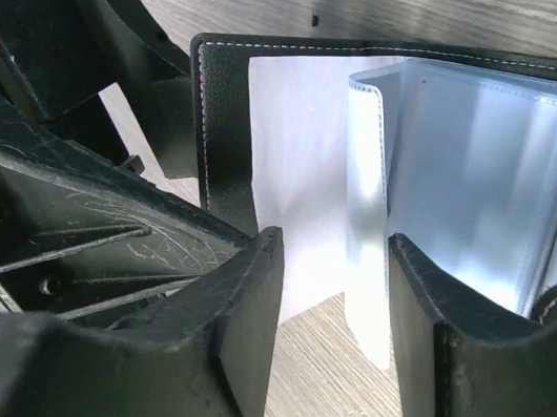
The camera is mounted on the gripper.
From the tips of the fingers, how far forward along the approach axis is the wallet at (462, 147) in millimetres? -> roughly 22 mm
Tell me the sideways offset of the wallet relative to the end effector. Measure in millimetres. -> right 42 mm
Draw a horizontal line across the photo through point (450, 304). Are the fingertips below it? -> no
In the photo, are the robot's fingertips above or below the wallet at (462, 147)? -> below
